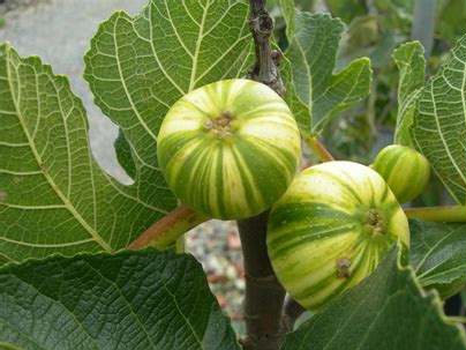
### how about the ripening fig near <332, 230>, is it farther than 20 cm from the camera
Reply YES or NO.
YES.

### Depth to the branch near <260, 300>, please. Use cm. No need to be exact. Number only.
34

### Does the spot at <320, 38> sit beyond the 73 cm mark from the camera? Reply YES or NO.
NO.

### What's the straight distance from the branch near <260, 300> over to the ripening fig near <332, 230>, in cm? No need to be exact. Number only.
5

